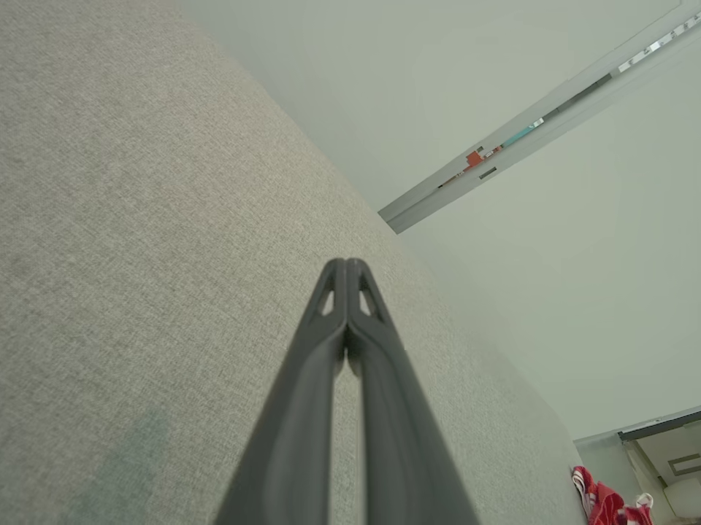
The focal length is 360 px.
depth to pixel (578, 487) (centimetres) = 52.5
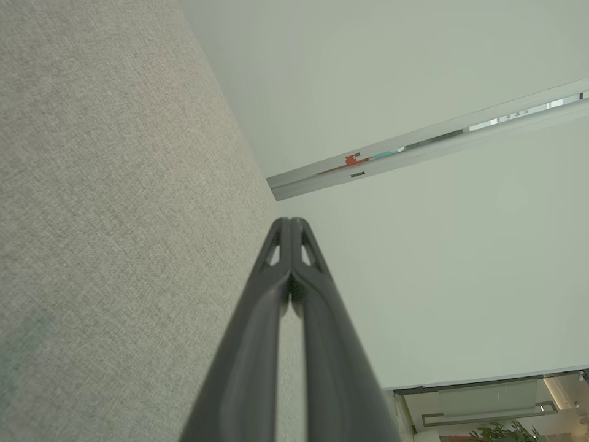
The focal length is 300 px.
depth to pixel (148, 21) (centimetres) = 25.9
